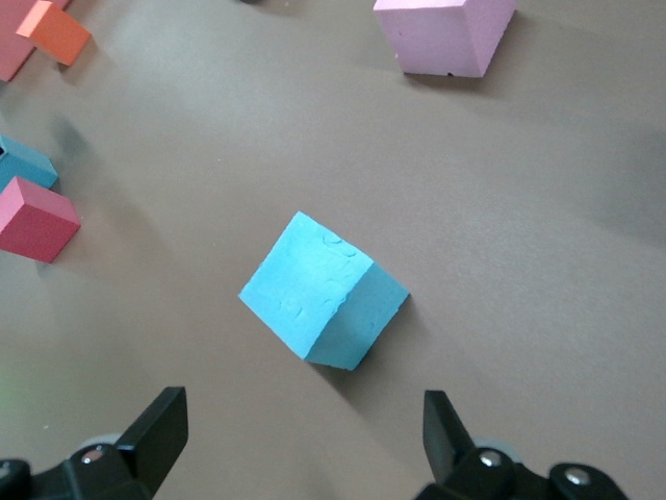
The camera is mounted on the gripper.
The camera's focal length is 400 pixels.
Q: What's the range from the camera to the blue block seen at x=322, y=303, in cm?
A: 20.7
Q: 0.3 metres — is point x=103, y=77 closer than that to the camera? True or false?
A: false
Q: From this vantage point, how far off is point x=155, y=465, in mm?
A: 123
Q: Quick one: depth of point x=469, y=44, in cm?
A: 25.4
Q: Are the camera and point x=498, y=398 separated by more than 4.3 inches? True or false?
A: true
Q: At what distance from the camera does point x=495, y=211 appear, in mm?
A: 242
